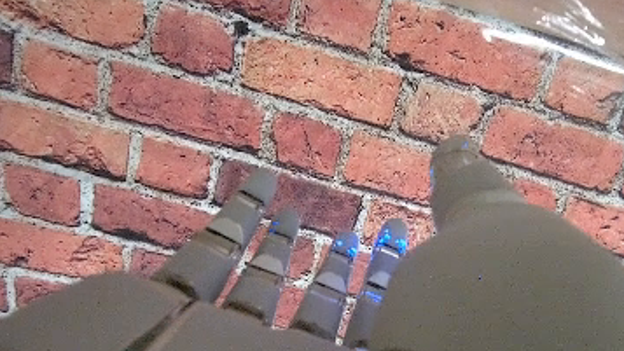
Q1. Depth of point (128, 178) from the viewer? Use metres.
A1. 0.498 m

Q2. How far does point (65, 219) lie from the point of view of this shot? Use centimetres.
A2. 50.8 cm

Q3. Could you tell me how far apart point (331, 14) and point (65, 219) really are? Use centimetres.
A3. 39.6 cm

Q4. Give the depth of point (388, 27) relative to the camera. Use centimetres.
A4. 45.3 cm

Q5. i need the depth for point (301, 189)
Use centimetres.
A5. 48.6 cm

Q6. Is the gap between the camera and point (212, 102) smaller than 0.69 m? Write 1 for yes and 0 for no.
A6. 1

